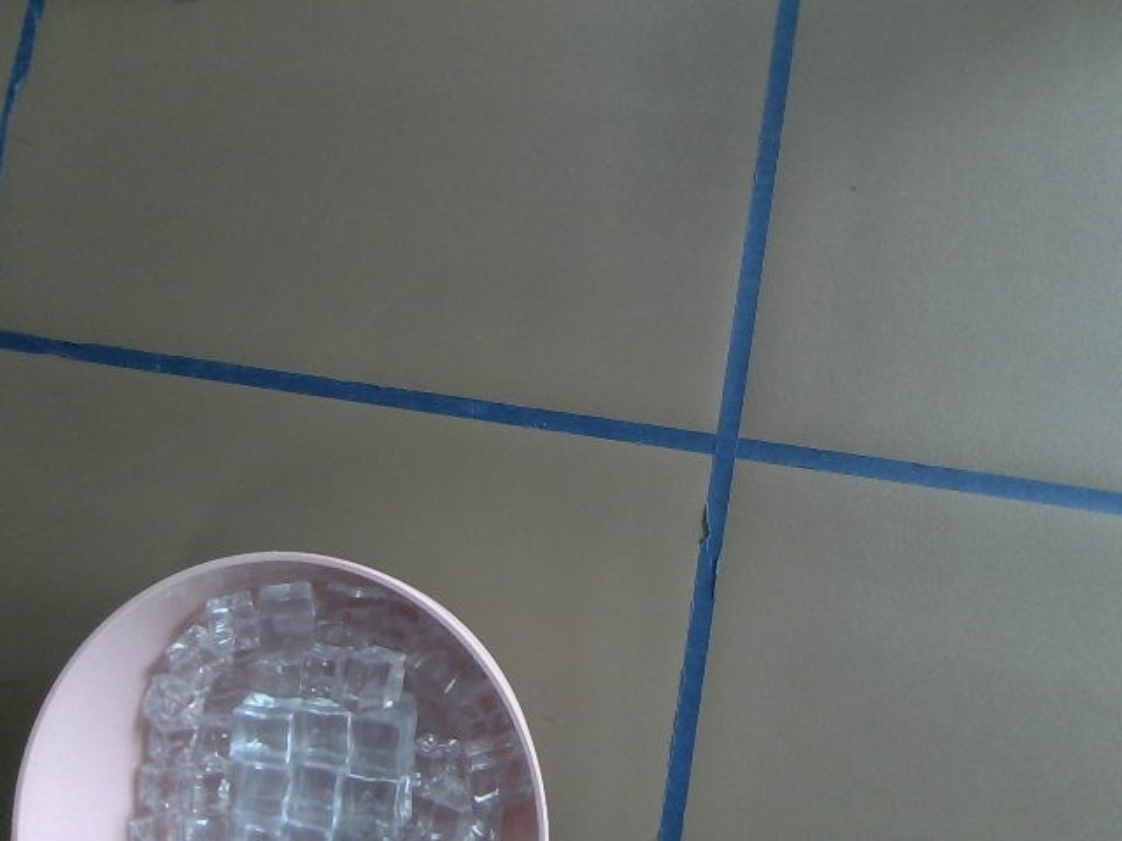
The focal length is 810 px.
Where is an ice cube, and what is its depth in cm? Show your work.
Pixel: (286, 608)
Edges: (284, 585), (289, 641)
Size in pixels = √((289 - 284)² + (641 - 585)²) = 56 px
Real size ≈ 2.4 cm
Depth = focal length · real size / size in pixels = 810 · 2.4 / 56 = 34.7 cm
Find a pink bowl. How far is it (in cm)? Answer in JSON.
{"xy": [76, 787], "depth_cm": 32.8}
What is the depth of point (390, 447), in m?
0.40
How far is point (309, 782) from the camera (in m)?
0.33
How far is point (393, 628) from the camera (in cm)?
34.6
